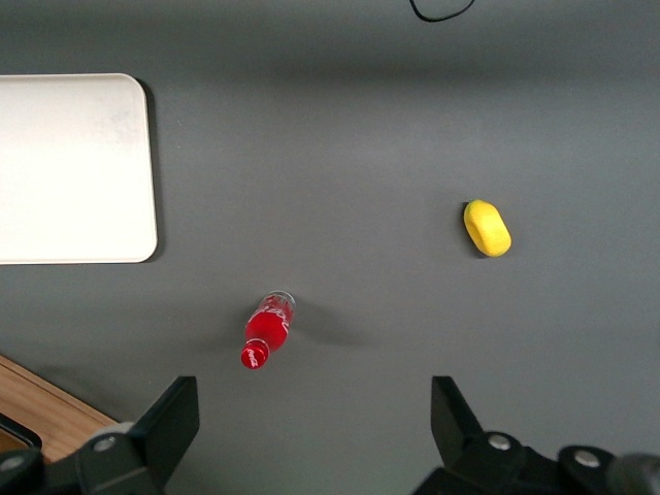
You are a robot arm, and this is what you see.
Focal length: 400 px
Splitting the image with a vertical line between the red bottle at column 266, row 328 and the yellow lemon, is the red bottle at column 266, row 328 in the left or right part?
left
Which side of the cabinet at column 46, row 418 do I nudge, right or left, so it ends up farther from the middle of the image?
right
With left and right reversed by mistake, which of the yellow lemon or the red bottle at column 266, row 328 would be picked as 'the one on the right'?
the red bottle
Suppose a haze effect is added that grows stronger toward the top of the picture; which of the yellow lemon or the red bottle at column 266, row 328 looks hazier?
the yellow lemon
